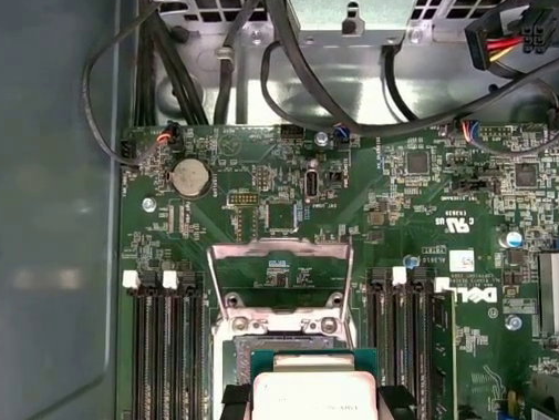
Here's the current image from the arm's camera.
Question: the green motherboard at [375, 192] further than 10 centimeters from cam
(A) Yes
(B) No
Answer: (A)

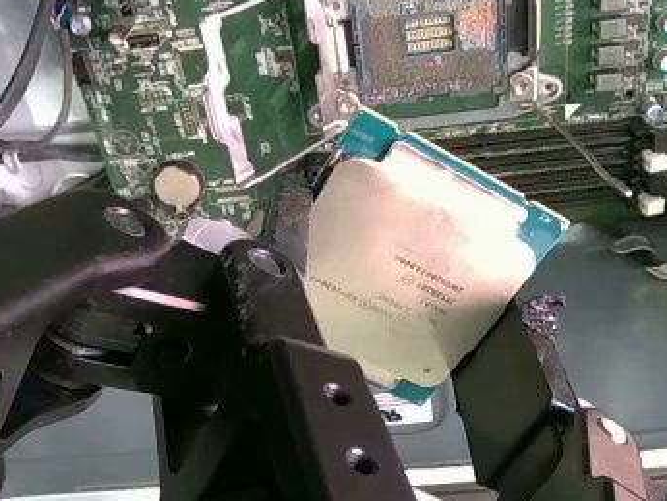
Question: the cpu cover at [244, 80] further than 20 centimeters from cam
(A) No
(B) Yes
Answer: (B)

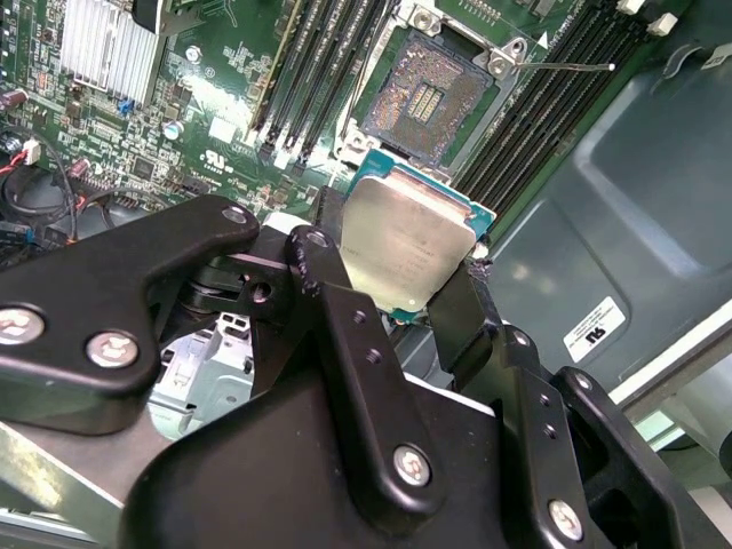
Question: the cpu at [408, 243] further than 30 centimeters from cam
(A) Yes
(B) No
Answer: (B)

